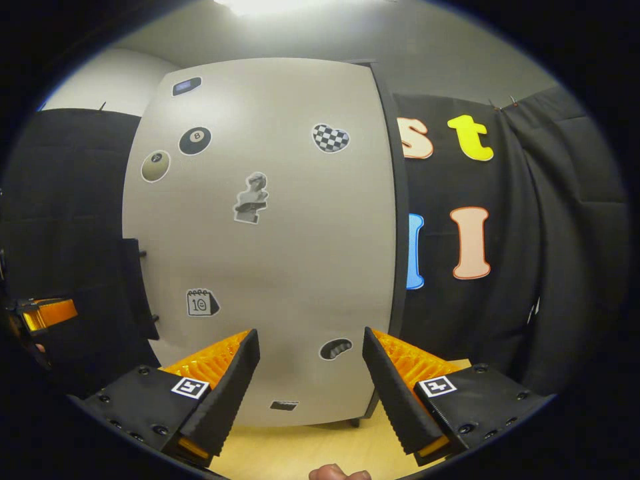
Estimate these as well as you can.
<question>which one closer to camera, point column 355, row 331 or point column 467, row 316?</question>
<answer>point column 355, row 331</answer>
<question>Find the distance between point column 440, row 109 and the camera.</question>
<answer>roughly 26.5 in</answer>
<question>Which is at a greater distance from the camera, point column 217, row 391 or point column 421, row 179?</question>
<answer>point column 421, row 179</answer>
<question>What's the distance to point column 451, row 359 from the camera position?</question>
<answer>roughly 25.0 in</answer>
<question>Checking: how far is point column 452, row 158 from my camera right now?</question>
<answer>roughly 26.5 in</answer>
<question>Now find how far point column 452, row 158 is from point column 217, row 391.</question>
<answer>roughly 37.3 in</answer>
